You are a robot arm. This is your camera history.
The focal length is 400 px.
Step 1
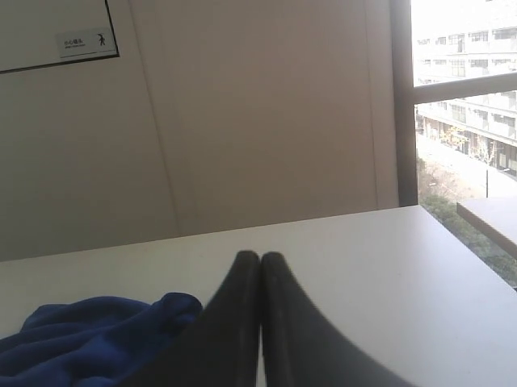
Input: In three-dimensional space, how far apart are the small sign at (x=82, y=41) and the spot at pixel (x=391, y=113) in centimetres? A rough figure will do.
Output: 76
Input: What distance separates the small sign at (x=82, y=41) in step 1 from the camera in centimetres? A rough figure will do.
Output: 92
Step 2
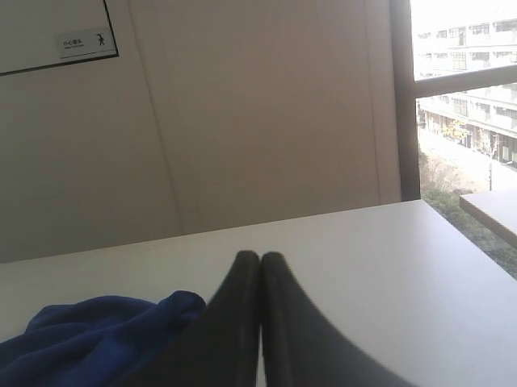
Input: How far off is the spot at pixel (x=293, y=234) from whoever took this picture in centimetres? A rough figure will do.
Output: 72
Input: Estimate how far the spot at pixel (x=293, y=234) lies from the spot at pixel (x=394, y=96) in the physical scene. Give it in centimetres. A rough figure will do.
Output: 50
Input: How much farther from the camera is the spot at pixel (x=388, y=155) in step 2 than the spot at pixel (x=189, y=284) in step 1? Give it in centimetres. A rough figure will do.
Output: 45
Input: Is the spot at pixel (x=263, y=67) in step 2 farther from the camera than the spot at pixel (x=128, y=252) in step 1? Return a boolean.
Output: True
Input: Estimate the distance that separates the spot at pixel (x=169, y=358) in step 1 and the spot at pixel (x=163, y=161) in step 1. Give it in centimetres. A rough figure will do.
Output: 96
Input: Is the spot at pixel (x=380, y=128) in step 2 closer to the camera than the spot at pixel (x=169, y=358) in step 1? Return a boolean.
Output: False
